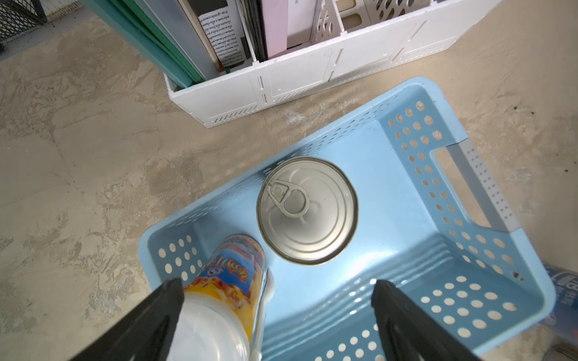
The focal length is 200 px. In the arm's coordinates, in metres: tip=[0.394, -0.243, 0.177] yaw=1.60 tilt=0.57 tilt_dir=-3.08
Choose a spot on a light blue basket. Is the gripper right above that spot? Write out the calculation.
Light blue basket: at (468, 269)
Going straight down, the gripper lands at: (282, 259)
Error right in the image ≈ 0.204 m
Error up in the image ≈ -0.035 m
Image right, in the arm's axes = (cos(yaw), sin(yaw)) = (cos(1.60), sin(1.60)) = (-0.029, 1.000)
Image up, in the arm's axes = (-sin(yaw), cos(yaw)) = (-1.000, -0.029)
Move = error right * image right + error up * image up = 0.204 * (-0.029, 1.000) + (-0.035) * (-1.000, -0.029) = (0.029, 0.205) m
New position = tip + move = (0.394, -0.243) + (0.029, 0.205) = (0.423, -0.038) m
Length of the move = sqrt(0.029^2 + 0.205^2) = 0.207 m
Lined up (within 0.02 m)? 0.207 >= 0.02, so no
